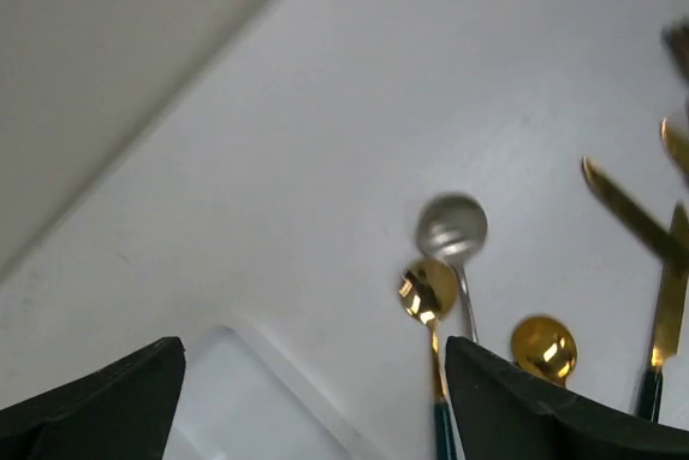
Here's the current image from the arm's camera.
**Question:** Suppose the picture is shown in a mirror. Does the gold spoon at (544, 346) then appear on the left?
A. yes B. no
**Answer:** A.

**Question:** Does the right side of the frame lie nearer to the silver spoon at (452, 225) than the left side does?
A. no B. yes
**Answer:** B.

**Question:** Gust hitting the silver spoon at (452, 225) on its outward-facing side: would it move right or left in the photo?
A. right B. left
**Answer:** B.

